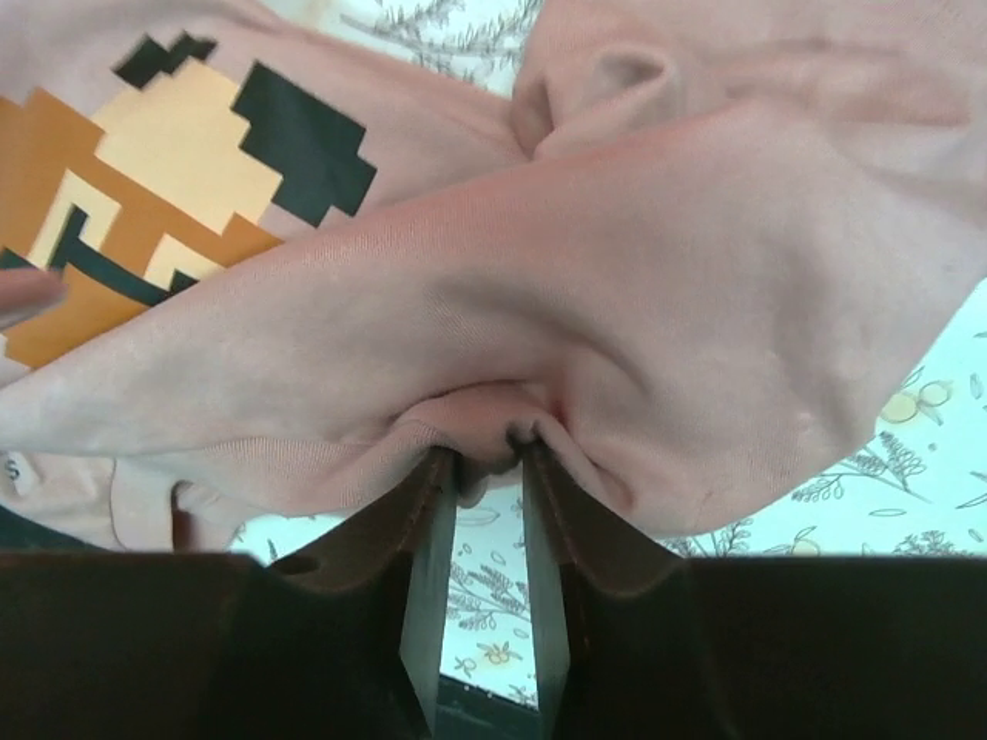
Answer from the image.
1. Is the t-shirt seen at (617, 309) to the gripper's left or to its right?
right
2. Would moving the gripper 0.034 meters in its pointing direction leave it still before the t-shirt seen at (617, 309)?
no
